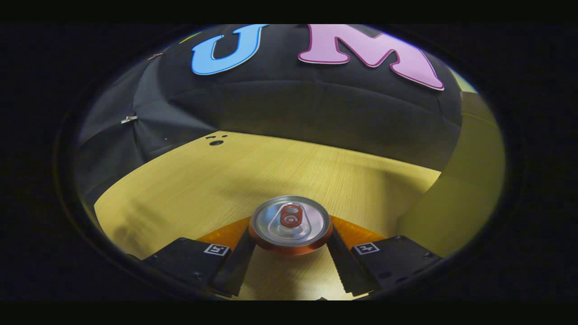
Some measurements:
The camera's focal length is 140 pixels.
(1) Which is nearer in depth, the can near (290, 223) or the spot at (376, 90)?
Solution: The can near (290, 223), by the look of it.
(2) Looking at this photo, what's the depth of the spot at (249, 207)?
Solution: I'd say 20.9 cm.
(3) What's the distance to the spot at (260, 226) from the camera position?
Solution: That's 10.7 cm.
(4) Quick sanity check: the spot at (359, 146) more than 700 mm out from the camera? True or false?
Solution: False
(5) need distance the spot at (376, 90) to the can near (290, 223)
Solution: About 37.8 cm apart.
